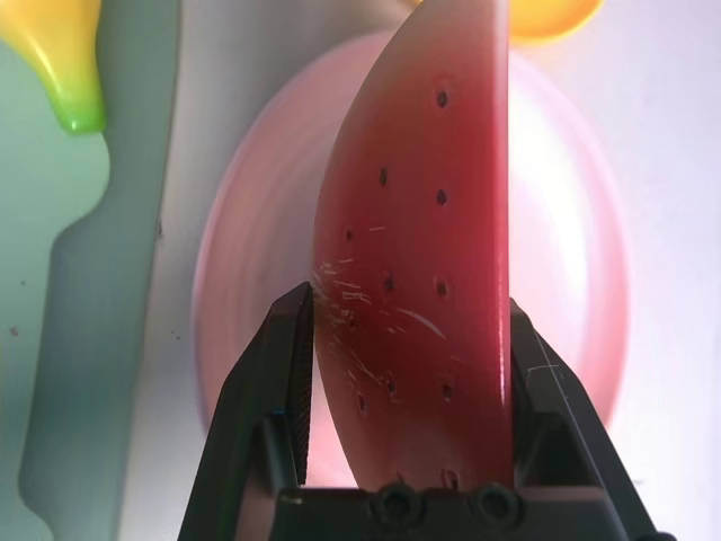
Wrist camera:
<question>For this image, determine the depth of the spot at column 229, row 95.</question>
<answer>approx. 13.2 centimeters</answer>
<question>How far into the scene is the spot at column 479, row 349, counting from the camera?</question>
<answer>approx. 7.8 centimeters</answer>
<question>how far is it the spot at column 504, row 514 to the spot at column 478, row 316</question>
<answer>approx. 3.1 centimeters</answer>
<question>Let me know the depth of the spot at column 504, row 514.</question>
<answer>approx. 6.0 centimeters</answer>
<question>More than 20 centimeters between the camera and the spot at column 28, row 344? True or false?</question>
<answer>false</answer>
